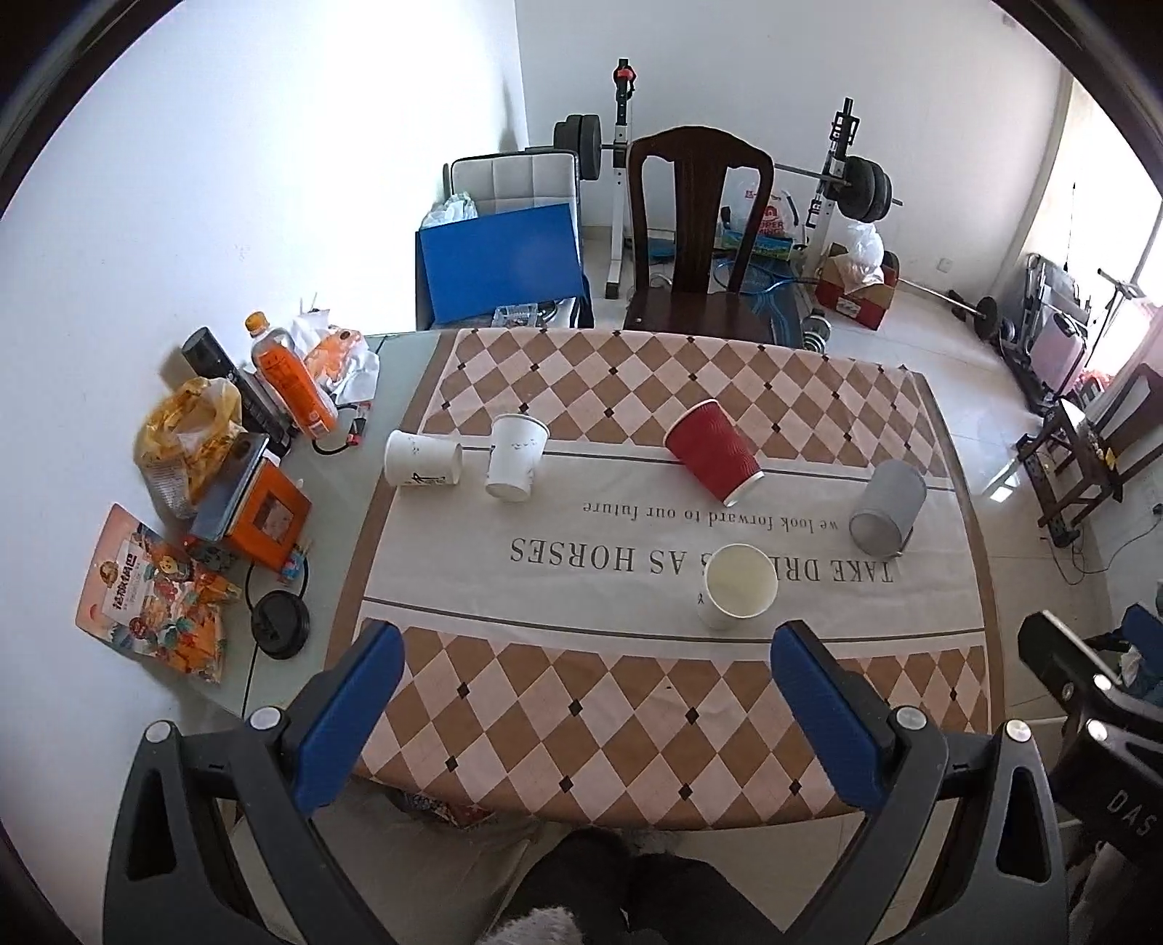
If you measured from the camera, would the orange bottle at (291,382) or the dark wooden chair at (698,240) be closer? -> orange bottle
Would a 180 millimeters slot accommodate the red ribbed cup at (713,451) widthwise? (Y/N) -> Y.
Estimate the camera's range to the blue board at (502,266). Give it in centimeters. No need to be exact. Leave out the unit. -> 113
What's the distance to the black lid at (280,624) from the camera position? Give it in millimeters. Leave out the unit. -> 451
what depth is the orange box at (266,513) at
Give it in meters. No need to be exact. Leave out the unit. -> 0.47
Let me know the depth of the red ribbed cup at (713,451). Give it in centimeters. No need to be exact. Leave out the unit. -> 50
